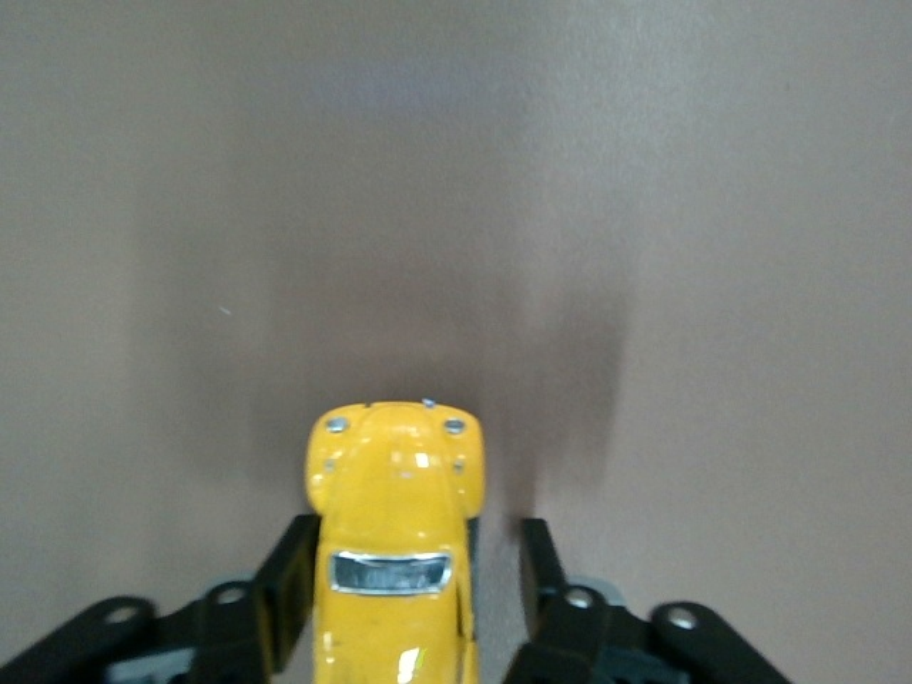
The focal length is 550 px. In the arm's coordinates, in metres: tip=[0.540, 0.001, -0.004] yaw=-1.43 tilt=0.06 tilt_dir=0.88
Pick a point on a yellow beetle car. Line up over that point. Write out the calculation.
Yellow beetle car: at (391, 530)
Going straight down, the gripper lands at: (423, 544)
Error right in the image ≈ -0.003 m
Error up in the image ≈ 0.022 m
Image right, in the arm's axes = (cos(yaw), sin(yaw)) = (cos(-1.43), sin(-1.43)) = (0.140, -0.990)
Image up, in the arm's axes = (-sin(yaw), cos(yaw)) = (0.990, 0.140)
Move = error right * image right + error up * image up = -0.003 * (0.140, -0.990) + 0.022 * (0.990, 0.140) = (0.021, 0.006) m
Target = tip + move = (0.540, 0.001) + (0.021, 0.006) = (0.561, 0.007) m
Length of the move = sqrt(0.021^2 + 0.006^2) = 0.022 m
Already lined up (within 0.02 m)? 0.022 >= 0.02, so no
